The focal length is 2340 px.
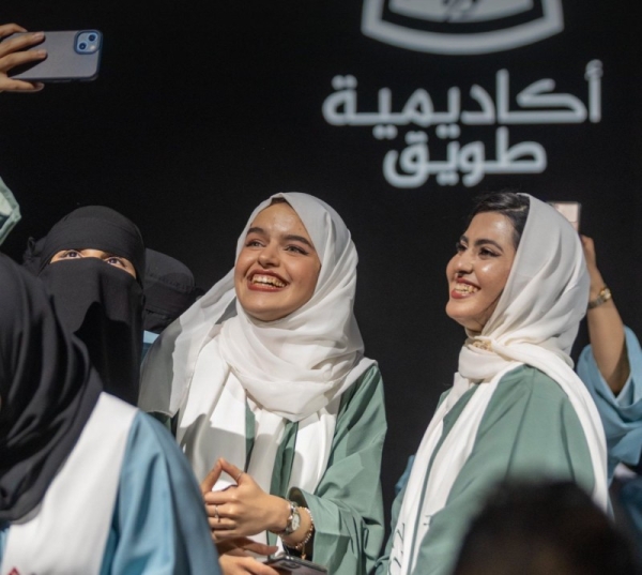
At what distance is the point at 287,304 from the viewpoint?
18.2 feet

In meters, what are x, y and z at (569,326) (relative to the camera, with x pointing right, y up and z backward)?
(0.55, -0.08, -5.16)

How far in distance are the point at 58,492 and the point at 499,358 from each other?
179 centimetres

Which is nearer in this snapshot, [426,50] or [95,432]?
[95,432]

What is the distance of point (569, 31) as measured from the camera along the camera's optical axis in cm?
688

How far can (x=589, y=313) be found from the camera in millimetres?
5668

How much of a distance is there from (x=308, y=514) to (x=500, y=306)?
2.02 ft

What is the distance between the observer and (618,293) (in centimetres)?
677

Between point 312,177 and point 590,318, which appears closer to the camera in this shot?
point 590,318

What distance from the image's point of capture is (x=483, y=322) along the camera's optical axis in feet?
17.2

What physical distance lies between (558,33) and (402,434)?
127cm

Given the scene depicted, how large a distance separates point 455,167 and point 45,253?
5.64 feet

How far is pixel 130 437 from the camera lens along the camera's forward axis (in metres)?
3.41

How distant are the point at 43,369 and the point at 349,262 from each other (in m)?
2.57

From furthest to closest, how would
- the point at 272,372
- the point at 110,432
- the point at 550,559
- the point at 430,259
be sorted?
the point at 430,259 → the point at 272,372 → the point at 110,432 → the point at 550,559

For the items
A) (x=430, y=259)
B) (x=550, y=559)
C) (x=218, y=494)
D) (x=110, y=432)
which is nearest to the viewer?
(x=550, y=559)

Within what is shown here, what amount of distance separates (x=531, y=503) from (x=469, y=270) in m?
2.95

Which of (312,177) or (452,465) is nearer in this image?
(452,465)

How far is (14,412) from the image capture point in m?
3.29

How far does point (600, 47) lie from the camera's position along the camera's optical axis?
269 inches

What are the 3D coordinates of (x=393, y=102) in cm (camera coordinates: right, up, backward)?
(21, 55, -696)

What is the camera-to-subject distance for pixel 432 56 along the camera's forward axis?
22.9 ft

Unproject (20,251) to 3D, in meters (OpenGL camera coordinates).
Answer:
(-0.93, 0.11, -7.25)
